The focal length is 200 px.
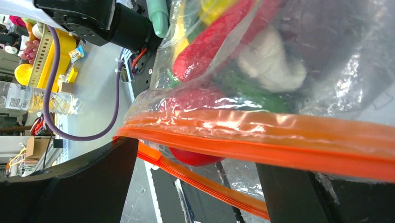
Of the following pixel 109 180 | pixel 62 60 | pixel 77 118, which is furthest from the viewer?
pixel 62 60

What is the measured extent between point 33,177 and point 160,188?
23.1 centimetres

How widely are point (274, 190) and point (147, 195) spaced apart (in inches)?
9.34

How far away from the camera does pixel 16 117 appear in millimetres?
4501

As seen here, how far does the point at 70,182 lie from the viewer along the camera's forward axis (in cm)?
7.0

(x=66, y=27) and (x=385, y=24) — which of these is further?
(x=66, y=27)

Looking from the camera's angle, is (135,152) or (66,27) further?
(66,27)

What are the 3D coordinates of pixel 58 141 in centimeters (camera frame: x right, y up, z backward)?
(-41.7, -9.0, -60.1)

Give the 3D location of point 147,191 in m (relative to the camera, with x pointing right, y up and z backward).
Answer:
(-0.072, -0.119, -0.299)

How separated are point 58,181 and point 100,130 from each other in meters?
0.411

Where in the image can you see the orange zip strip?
[261,134]

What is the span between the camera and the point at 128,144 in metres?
0.128

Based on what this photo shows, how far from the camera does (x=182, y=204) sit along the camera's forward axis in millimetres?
249

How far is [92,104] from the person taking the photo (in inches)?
19.33

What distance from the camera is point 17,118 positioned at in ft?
14.675

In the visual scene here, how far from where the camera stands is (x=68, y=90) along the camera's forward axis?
0.608 meters

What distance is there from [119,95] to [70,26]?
162 mm

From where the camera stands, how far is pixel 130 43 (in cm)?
32.6
